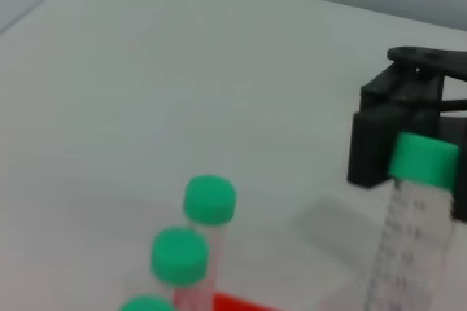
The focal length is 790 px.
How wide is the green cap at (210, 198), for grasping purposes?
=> approx. 0.020m
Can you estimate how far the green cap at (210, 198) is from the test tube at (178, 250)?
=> approx. 0.034m
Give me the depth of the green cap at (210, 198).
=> approx. 0.305m
